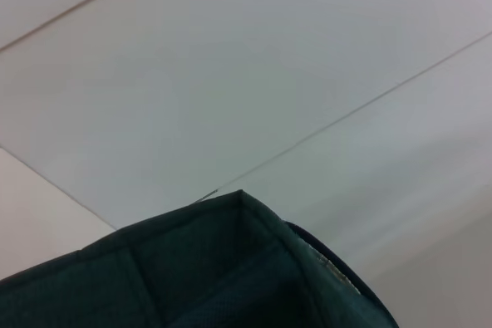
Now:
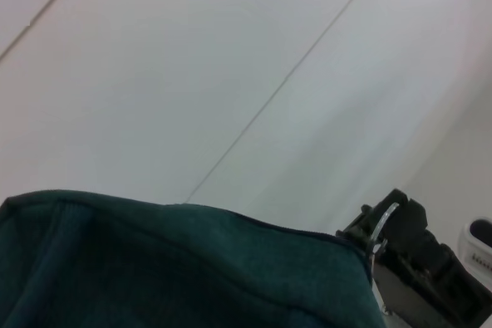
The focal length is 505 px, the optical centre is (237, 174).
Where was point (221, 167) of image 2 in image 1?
[288, 153]
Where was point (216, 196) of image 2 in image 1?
[271, 179]
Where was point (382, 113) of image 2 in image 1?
[456, 161]
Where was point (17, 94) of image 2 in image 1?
[141, 7]
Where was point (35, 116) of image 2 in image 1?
[147, 36]
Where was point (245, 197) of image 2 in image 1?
[296, 191]
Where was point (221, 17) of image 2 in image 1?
[357, 5]
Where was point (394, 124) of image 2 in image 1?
[461, 177]
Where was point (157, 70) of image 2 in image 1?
[275, 35]
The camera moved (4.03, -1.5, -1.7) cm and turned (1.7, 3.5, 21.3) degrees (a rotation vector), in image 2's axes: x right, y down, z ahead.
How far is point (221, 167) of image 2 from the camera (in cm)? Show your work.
In image 1: (288, 153)
Lens distortion: small
Corrected for the turn = (288, 153) rotated by (-1.7, -3.5, -21.3) degrees = (249, 156)
Shift in x = 249 - 221 = 28 px
Pixels from centre = 249 - 237 = 12 px
Depth = (focal length * move right - pixels from centre * move ahead) / shift = (505 * 4.03 - 12 * (-1.7)) / 28 = (2035.15 - (-20.4)) / 28 = 2055.55 / 28 = 73.4 cm
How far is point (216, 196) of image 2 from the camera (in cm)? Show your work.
In image 1: (271, 179)
Lens distortion: small
Corrected for the turn = (271, 179) rotated by (-1.7, -3.5, -21.3) degrees = (243, 187)
Shift in x = 243 - 216 = 27 px
Pixels from centre = 243 - 237 = 6 px
Depth = (focal length * move right - pixels from centre * move ahead) / shift = (505 * 4.03 - 6 * (-1.7)) / 27 = (2035.15 - (-10.2)) / 27 = 2045.35 / 27 = 75.8 cm
